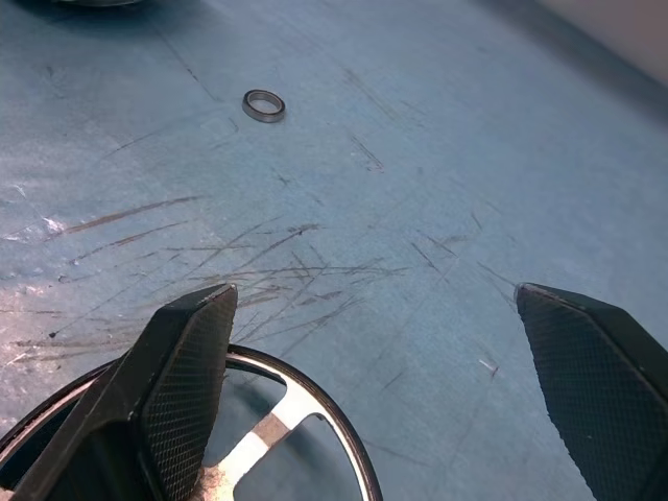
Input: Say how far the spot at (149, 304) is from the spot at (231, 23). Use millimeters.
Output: That's roughly 184 mm.
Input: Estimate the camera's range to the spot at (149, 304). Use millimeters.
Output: 124 mm.
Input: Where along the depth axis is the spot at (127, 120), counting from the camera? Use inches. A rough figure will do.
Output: Estimated at 6 in.
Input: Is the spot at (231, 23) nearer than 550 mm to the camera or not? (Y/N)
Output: Y.
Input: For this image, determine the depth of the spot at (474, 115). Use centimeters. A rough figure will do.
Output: Roughly 26 cm from the viewpoint.
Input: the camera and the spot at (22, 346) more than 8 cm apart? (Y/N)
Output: Y.
